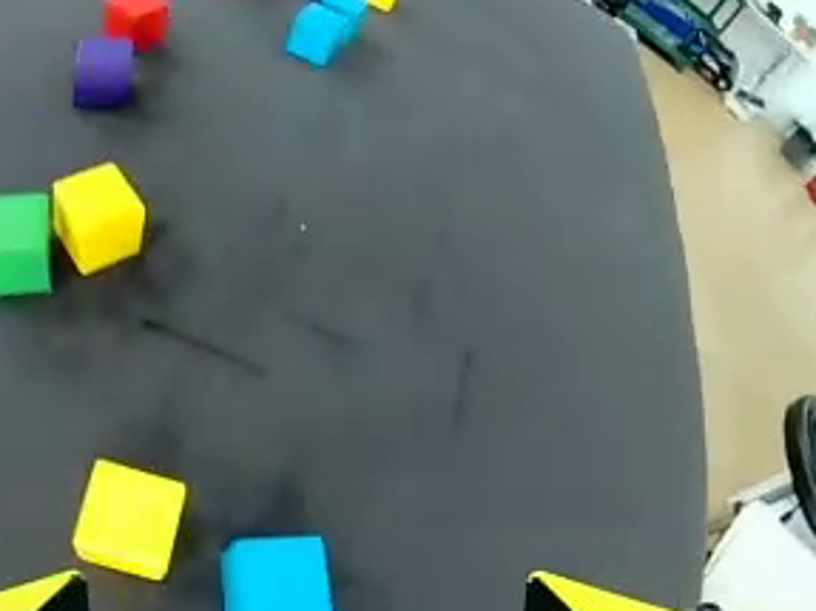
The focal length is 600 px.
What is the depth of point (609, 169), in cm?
44.4
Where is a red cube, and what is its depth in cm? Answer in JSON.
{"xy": [135, 15], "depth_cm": 29.8}
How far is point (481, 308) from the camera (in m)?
0.31
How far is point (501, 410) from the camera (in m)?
0.28
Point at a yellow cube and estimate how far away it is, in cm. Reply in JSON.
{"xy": [129, 518], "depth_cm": 17.7}
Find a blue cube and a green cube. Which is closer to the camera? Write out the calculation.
Blue cube: pixel (274, 578), depth ≈ 18.3 cm
Green cube: pixel (9, 220), depth ≈ 20.8 cm
Compare the depths: 18.3 < 20.8
Answer: blue cube
